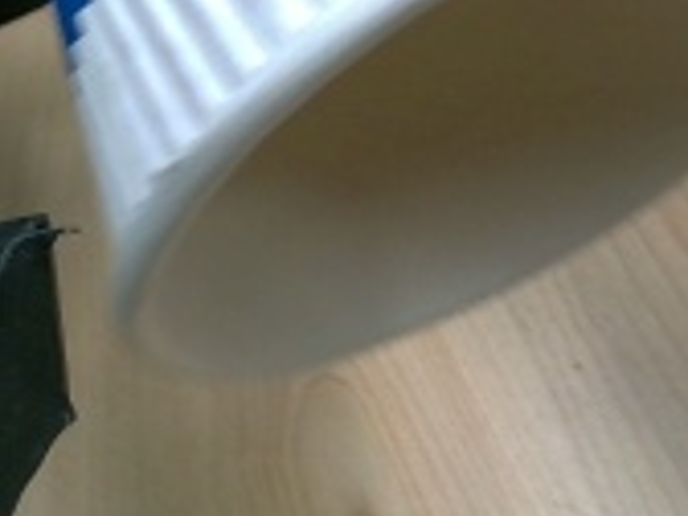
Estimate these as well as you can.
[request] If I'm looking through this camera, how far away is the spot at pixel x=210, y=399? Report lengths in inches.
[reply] 10 inches
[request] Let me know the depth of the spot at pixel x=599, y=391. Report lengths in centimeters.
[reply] 23 centimeters
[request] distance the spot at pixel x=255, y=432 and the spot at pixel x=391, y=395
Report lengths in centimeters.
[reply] 4 centimeters
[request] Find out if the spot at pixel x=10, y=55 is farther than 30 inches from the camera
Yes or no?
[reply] No
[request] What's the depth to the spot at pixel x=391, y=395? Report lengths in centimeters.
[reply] 24 centimeters
